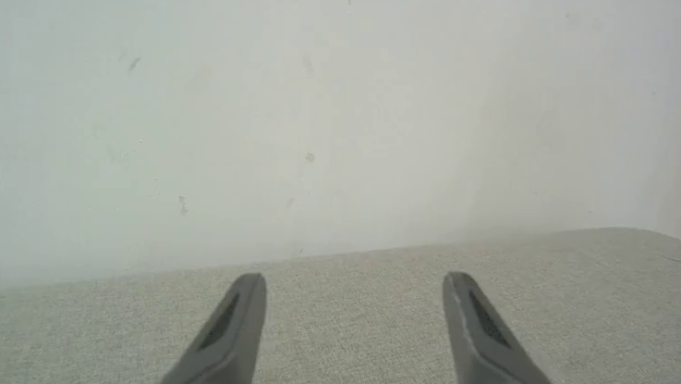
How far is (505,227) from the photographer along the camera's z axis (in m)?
0.616

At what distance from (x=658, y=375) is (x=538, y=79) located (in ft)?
1.245

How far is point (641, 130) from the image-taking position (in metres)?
0.624

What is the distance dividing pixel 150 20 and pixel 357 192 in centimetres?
25.6

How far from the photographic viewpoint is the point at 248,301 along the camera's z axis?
9.1 cm

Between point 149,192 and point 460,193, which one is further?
point 460,193

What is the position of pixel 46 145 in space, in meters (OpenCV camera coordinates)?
(-0.244, -0.038, 0.392)

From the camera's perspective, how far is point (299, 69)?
0.436 m

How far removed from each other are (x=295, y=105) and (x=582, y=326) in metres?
0.311

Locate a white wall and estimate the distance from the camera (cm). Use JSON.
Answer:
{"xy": [244, 83], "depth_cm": 42.4}

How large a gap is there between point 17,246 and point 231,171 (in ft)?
0.652

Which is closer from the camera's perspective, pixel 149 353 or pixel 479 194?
pixel 149 353

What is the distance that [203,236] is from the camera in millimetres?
472

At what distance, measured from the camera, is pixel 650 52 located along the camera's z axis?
22.32 inches

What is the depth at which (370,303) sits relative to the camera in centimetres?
29.8

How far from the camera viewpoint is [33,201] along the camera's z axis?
1.335 feet

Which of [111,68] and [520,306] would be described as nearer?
[520,306]

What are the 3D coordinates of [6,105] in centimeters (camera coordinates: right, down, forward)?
(-26.2, -6.8, 37.1)
